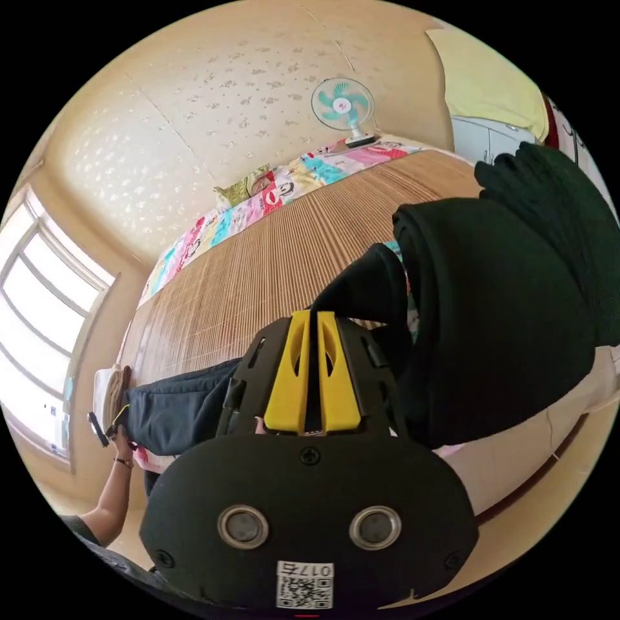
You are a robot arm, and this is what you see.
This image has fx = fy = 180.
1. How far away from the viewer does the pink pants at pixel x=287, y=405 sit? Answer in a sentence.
I don't see any pink pants in this image.
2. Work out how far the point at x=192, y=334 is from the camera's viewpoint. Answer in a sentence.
By my estimate, the point at x=192, y=334 is 47.5 centimeters from the camera.
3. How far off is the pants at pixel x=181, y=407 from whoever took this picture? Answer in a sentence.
Relative to the camera, the pants at pixel x=181, y=407 sit at a depth of 31.9 centimeters.
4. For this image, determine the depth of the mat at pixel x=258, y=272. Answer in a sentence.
The camera depth at the mat at pixel x=258, y=272 is 48.5 centimeters.
